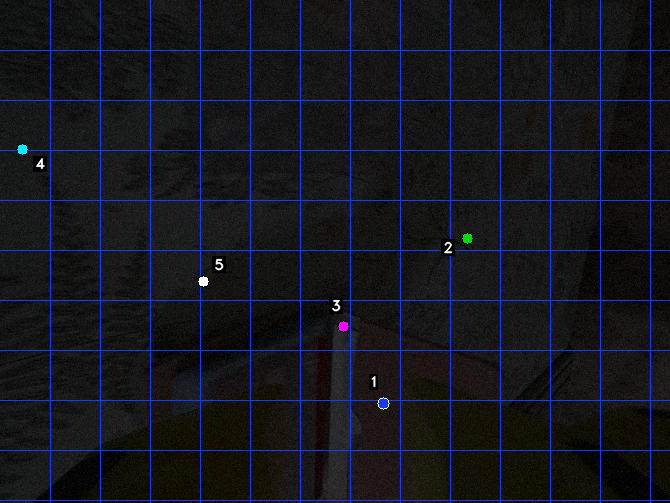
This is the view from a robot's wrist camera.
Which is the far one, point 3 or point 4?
point 3
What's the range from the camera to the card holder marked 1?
6.9 inches
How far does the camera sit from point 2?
11.5 inches
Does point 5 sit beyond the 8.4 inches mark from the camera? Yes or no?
no
